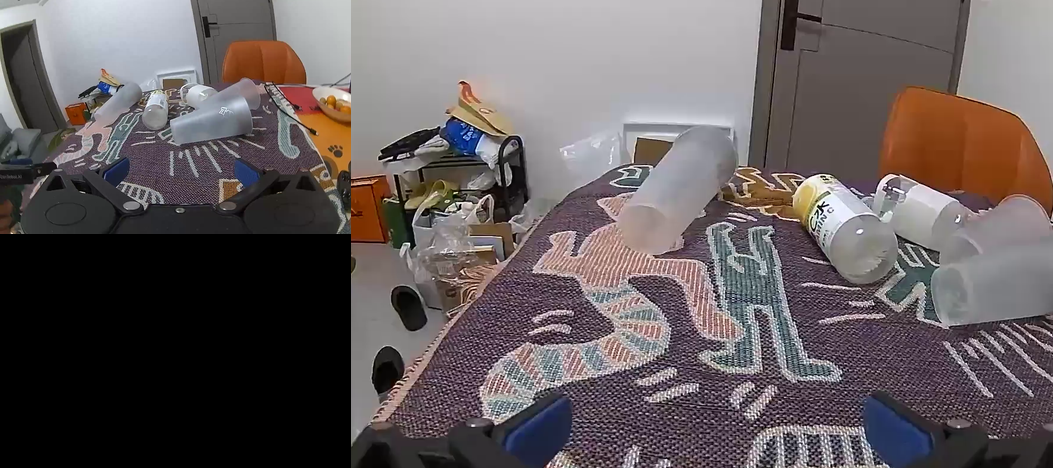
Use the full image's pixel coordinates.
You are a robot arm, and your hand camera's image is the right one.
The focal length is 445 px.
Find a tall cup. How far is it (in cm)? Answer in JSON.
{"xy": [678, 190], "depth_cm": 41.0}
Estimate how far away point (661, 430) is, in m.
0.233
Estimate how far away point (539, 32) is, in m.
1.439
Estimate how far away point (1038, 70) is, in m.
0.992
